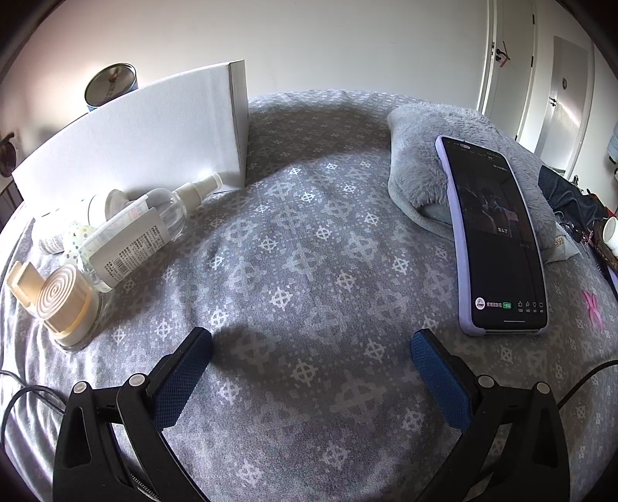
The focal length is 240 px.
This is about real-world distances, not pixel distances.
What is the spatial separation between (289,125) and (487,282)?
1.306 ft

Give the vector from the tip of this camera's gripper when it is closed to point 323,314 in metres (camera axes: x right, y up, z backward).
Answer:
(0.008, 0.001, -0.027)

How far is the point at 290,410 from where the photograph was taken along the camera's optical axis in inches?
4.53

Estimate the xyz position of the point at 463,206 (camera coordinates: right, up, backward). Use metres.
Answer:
(0.131, 0.046, -0.170)

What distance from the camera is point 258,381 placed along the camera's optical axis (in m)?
0.13

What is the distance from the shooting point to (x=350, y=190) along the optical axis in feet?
0.80

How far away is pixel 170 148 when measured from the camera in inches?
8.32

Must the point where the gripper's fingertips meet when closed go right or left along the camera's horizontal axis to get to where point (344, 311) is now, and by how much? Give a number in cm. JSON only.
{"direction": "right", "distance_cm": 2.2}

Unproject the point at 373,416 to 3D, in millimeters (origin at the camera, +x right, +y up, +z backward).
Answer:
(36, -88, -110)

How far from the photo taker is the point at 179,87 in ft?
0.54

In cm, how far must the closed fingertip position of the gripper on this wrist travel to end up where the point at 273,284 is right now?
5.5

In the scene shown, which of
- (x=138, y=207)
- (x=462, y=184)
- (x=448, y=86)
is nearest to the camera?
(x=138, y=207)

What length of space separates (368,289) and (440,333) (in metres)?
0.06

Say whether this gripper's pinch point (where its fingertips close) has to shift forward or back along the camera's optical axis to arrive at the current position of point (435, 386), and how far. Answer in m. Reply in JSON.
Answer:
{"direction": "back", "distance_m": 0.036}

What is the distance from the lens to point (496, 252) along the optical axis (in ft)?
0.50

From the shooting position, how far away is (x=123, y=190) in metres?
0.23

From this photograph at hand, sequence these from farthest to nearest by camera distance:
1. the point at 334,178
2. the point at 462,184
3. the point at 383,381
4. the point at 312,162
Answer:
the point at 312,162, the point at 334,178, the point at 462,184, the point at 383,381

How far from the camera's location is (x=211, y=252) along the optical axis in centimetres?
19.4

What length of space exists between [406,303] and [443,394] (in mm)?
81

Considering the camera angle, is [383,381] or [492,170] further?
[492,170]

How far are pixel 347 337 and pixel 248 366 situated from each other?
2.54 inches

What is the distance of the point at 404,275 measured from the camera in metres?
0.17

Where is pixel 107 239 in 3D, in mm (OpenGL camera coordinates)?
(-147, 15, -127)

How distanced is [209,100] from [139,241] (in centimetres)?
15.5

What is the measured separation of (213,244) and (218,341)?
0.302 ft

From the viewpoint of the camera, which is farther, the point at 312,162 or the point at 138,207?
the point at 312,162

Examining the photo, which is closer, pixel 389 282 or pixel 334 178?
pixel 389 282
